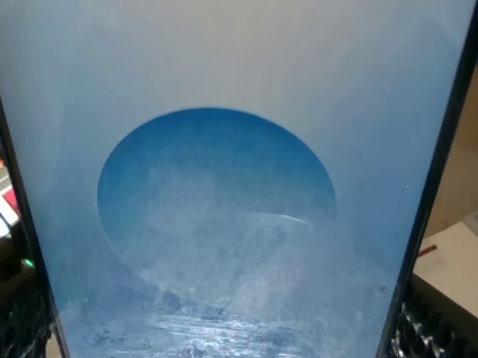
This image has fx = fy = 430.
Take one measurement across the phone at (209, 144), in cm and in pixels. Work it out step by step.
Actual size ≈ 7.6 cm
Edge pixels: (4, 144), (449, 144)
Apparent size = 449 - 4 = 445 px
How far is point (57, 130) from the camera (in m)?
0.073
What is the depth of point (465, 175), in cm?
95.7
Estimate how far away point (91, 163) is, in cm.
7.6
